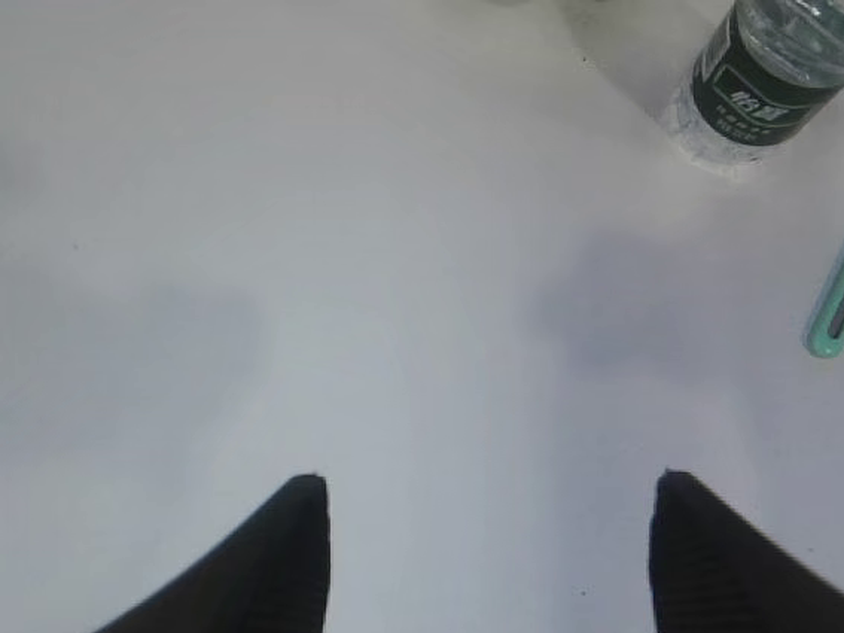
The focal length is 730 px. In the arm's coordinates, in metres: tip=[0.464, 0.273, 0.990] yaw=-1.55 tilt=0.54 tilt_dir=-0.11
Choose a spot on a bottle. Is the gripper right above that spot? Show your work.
Bottle: pixel (774, 76)
Where the gripper would land: (446, 483)
Error right in the picture ≈ 0.124 m
Error up in the picture ≈ 0.161 m
Picture right, in the arm's axes = (cos(yaw), sin(yaw)) = (cos(-1.55), sin(-1.55)) = (0.021, -1.000)
Picture up, in the arm's axes = (-sin(yaw), cos(yaw)) = (1.000, 0.021)
Move = error right · picture right + error up · picture up = 0.124 · (0.021, -1.000) + 0.161 · (1.000, 0.021) = (0.164, -0.121) m
Target = tip + move = (0.464, 0.273) + (0.164, -0.121) = (0.628, 0.152) m
Length of the move = √(0.164² + (-0.121)²) = 0.204 m
Lined up (within 0.02 m)? 0.204 ≥ 0.02, so no
